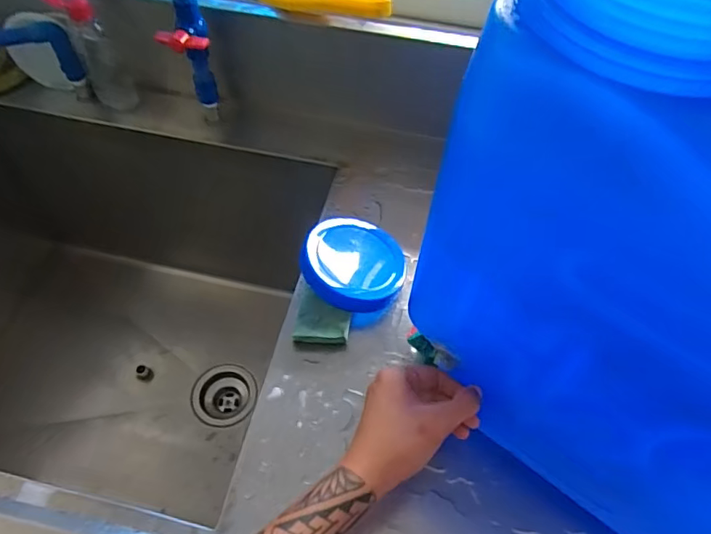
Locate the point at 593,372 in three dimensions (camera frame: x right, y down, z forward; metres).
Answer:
(0.143, 0.063, 0.305)

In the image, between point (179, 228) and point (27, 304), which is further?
point (179, 228)

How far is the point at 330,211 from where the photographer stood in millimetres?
653

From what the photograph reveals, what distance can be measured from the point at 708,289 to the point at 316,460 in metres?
0.374

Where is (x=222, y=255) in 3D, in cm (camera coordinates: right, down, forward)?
(-31.0, -2.7, 118.6)

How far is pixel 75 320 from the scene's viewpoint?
101.0 cm

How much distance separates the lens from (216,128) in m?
0.747

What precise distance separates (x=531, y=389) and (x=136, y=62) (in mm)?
677

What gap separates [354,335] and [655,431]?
1.045ft

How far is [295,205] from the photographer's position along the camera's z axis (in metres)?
1.161

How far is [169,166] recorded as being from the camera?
1.041 metres

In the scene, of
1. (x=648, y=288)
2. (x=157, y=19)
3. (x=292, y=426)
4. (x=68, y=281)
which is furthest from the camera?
(x=68, y=281)

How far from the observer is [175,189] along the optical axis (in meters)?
1.075

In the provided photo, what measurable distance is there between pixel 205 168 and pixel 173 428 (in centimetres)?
53.2

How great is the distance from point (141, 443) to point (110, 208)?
18.25 inches

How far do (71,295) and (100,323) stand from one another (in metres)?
0.079

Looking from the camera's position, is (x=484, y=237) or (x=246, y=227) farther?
(x=246, y=227)

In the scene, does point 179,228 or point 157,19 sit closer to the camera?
point 157,19

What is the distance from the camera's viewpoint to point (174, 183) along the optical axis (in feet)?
3.503

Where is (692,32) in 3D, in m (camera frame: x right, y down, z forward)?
(0.127, -0.088, 0.191)

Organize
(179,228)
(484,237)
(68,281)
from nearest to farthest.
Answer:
(484,237), (68,281), (179,228)

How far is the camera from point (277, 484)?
0.476 metres

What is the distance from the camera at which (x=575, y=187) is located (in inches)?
9.54
